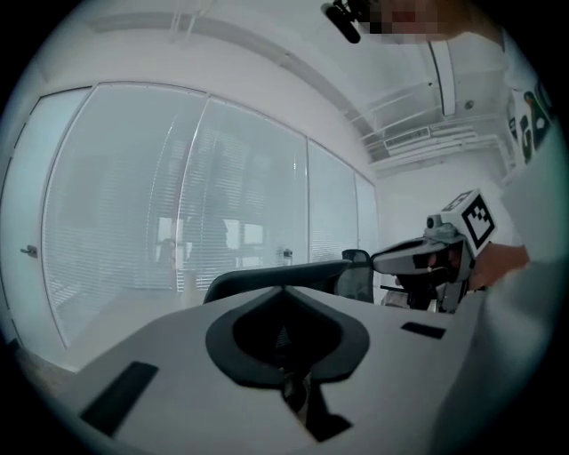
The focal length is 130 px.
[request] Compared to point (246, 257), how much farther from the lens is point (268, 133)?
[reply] approximately 18.4 centimeters
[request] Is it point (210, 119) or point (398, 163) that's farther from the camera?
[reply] point (398, 163)
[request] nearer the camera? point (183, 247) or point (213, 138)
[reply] point (183, 247)
